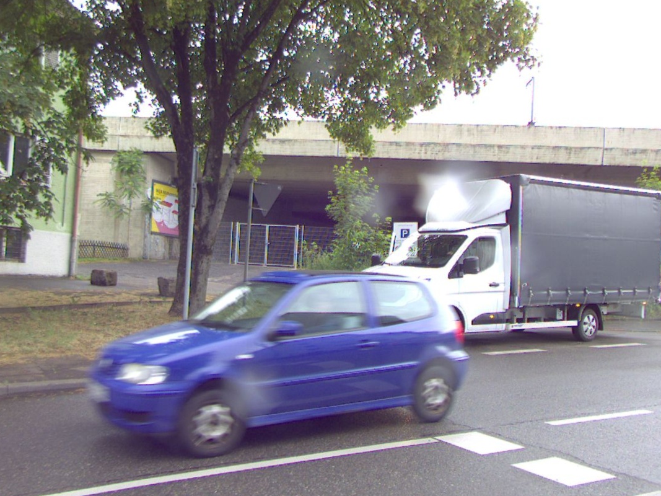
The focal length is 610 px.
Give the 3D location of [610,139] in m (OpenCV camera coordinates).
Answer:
(13.12, -4.94, 30.75)

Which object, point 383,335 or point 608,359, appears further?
point 608,359

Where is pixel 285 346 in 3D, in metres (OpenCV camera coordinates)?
(-0.39, 0.79, 5.07)

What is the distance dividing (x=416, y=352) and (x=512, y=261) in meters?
6.92

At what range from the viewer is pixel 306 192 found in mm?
41352

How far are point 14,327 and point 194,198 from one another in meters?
4.25

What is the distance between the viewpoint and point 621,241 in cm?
1442

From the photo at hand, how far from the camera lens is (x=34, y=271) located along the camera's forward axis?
17.0 metres

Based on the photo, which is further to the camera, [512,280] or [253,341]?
[512,280]

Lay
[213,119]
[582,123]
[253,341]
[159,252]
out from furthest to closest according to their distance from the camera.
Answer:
[159,252]
[582,123]
[213,119]
[253,341]

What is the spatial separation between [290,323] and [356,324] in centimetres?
68

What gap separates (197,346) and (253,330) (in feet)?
1.69

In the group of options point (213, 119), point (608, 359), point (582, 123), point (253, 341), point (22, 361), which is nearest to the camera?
point (253, 341)

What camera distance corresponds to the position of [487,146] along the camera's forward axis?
3098cm

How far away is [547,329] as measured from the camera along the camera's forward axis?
572 inches

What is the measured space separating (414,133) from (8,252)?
20329 mm

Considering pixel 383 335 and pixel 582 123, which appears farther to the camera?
pixel 582 123

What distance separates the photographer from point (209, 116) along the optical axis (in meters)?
11.3

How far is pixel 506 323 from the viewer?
12.4m

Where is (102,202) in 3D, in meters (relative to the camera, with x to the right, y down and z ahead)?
(-12.28, -2.38, 31.66)

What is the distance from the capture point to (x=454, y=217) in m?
12.4

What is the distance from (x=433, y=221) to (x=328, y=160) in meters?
21.6

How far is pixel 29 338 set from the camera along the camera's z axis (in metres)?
9.00
